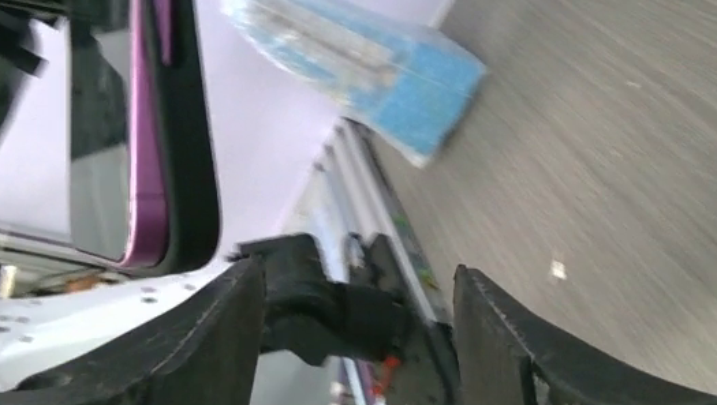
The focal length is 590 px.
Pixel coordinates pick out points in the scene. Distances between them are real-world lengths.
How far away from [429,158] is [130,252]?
44.2cm

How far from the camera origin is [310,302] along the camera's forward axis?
434 mm

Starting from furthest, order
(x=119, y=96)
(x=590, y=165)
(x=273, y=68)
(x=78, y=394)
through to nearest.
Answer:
(x=273, y=68), (x=590, y=165), (x=119, y=96), (x=78, y=394)

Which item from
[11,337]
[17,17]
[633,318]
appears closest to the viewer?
[17,17]

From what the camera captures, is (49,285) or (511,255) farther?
(49,285)

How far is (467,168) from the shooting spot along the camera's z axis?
0.500 meters

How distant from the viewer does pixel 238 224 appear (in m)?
0.815

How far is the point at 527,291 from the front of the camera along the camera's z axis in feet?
1.323

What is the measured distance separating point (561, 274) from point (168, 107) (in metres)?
0.319

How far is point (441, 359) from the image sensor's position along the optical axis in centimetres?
45.4

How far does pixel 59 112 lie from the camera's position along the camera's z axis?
0.653 metres

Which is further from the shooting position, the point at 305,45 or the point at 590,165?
the point at 305,45

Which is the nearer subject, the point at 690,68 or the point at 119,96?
the point at 119,96

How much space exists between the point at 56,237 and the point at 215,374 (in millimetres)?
735

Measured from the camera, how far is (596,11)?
416 mm

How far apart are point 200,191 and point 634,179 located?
0.303m

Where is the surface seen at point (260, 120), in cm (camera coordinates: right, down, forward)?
(-12.0, -10.0, 72.4)

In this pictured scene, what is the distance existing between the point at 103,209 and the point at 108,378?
0.076m

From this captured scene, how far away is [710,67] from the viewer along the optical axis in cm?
32.8

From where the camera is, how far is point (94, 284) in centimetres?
75.7

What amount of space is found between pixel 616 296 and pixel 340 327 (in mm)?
204

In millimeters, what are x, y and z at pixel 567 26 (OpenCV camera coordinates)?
(156, -131, 438)

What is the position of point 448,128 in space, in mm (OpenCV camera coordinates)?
(80, -66, 527)
